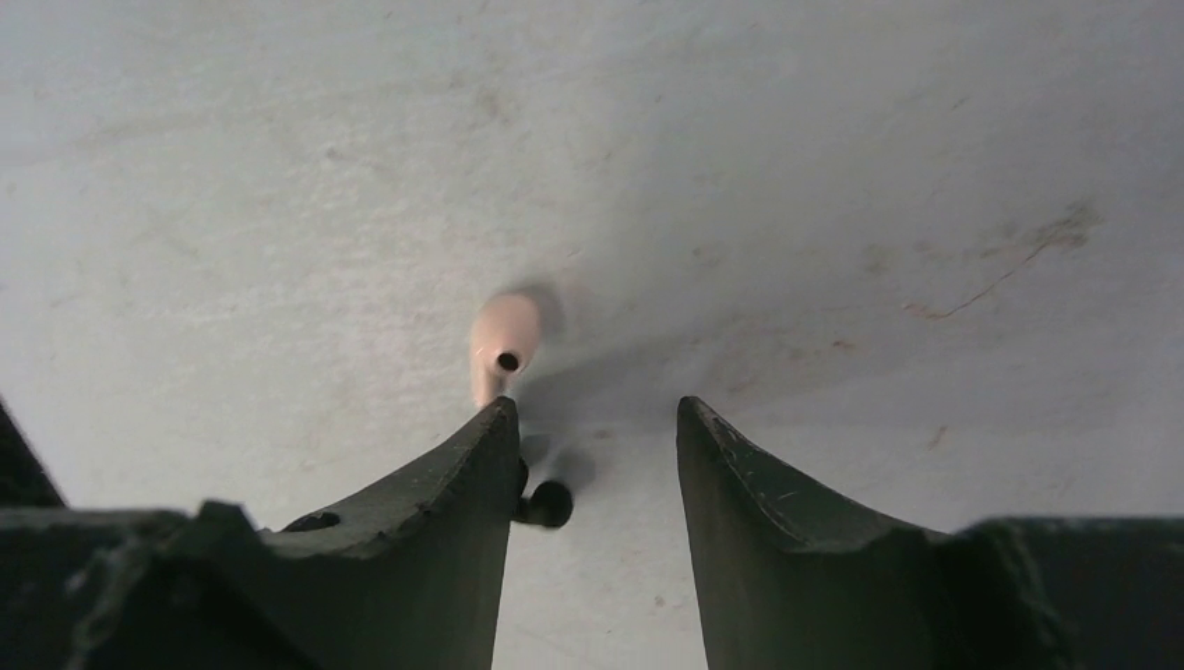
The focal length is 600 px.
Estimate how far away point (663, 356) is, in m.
0.14
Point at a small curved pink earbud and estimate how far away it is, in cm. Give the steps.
Position in the image: (507, 327)
Edges: (471, 351), (535, 351)
Size in the image = 535 - 471 = 64 px
Physical size: about 1.6 cm
Distance from the camera = focal length * physical size / size in the image = 600 * 1.6 / 64 = 15.0 cm
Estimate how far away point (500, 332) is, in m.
0.14
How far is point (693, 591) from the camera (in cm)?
17.6
